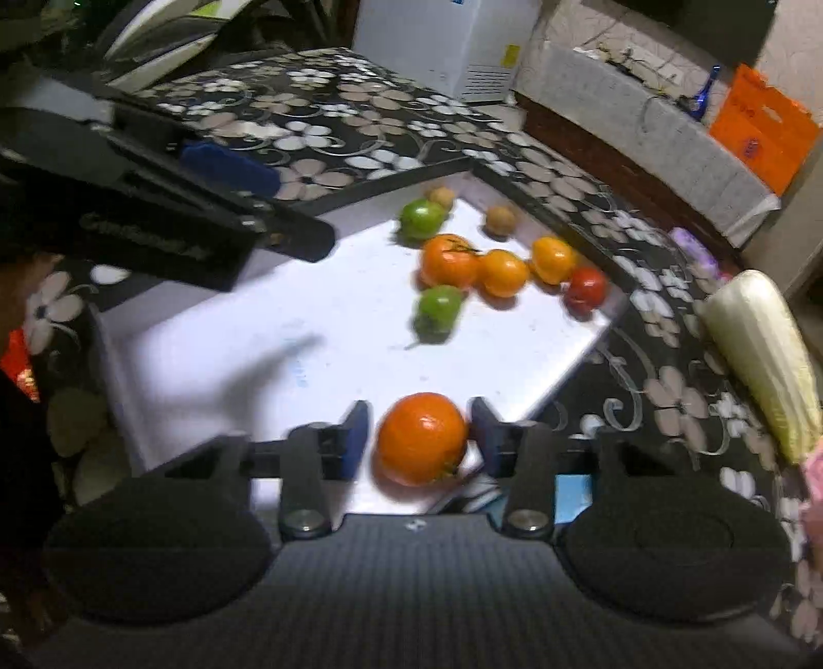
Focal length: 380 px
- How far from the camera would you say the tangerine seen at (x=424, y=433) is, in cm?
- Roughly 12.9cm.
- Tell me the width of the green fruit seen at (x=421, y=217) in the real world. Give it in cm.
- About 2.9cm across.
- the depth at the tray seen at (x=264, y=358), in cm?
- Somewhere near 19.3cm.
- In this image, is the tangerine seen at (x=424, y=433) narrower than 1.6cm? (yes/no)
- no
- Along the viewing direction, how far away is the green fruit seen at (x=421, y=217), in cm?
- The depth is 26.1cm.
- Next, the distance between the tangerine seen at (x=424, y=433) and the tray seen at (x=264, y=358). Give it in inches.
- Around 4.2in, point to point.
